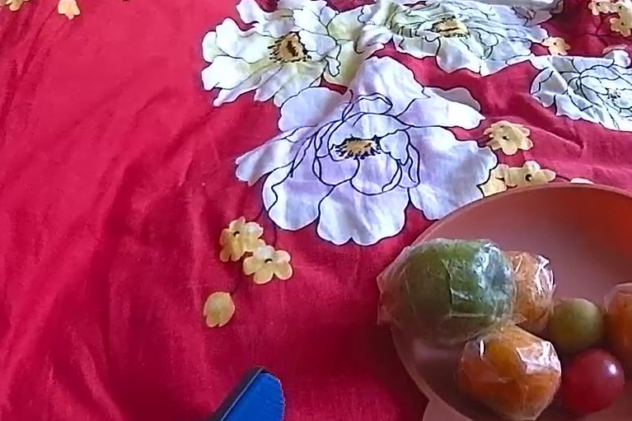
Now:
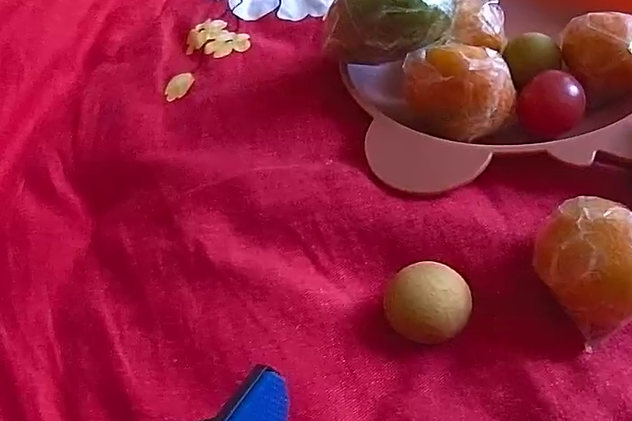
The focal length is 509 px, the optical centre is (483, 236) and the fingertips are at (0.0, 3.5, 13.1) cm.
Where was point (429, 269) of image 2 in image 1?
out of view
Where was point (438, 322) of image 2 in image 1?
out of view
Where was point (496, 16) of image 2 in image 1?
[546, 282]
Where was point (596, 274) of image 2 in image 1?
out of view
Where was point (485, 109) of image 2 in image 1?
[536, 407]
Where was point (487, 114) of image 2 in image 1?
[537, 410]
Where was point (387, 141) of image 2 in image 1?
out of view
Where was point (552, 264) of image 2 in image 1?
out of view
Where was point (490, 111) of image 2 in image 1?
[540, 408]
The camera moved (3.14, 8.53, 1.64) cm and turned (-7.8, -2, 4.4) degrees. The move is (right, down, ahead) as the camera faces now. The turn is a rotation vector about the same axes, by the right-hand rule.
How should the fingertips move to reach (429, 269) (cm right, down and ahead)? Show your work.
Match in image 1: out of view, so can't triangulate
Estimated depth ≈ 15.4 cm
Right of the camera = (x - centre x) * depth / focal length = (429 - 483) * 15.4 / 509 = -1.6 cm
Down from the camera = (y - centre y) * depth / focal length = (269 - 236) * 15.4 / 509 = 1.0 cm
Offset = (right, down, depth) - fingertips = (-1.6, 1.0, 15.4) - (0.0, 3.5, 13.1) = (-1.6, -2.5, 2.3) cm
Between the fingers? no
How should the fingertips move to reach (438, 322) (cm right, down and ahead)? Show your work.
Match in image 1: out of view, so can't triangulate
Estimated depth ≈ 14.7 cm
Right of the camera = (x - centre x) * depth / focal length = (438 - 483) * 14.7 / 509 = -1.3 cm
Down from the camera = (y - centre y) * depth / focal length = (322 - 236) * 14.7 / 509 = 2.5 cm
Offset = (right, down, depth) - fingertips = (-1.3, 2.5, 14.7) - (0.0, 3.5, 13.1) = (-1.3, -1.0, 1.6) cm
Between the fingers? no
